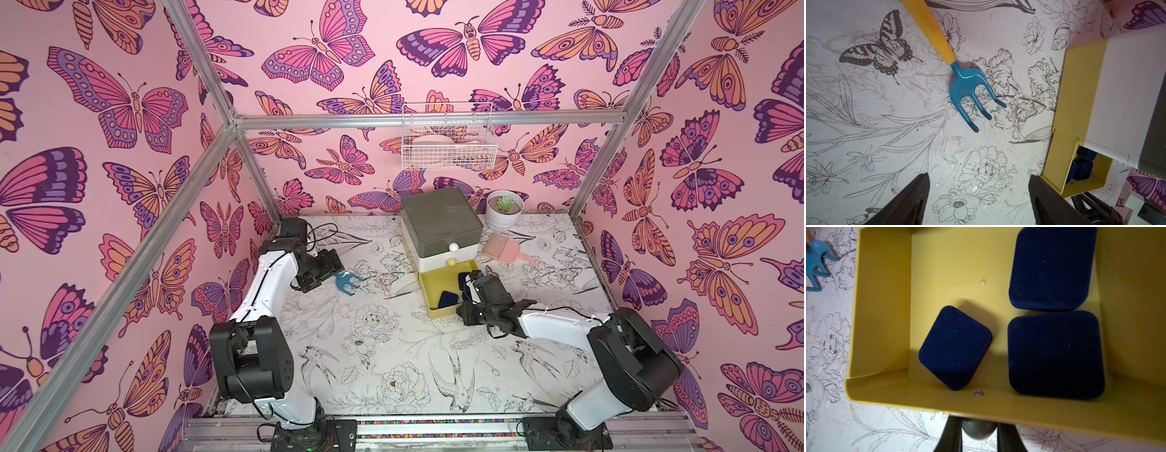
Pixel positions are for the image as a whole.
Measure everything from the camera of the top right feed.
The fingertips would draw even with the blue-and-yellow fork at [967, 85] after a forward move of 14.7 centimetres.
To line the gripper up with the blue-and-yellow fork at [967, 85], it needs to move 2.1 centimetres to the left.
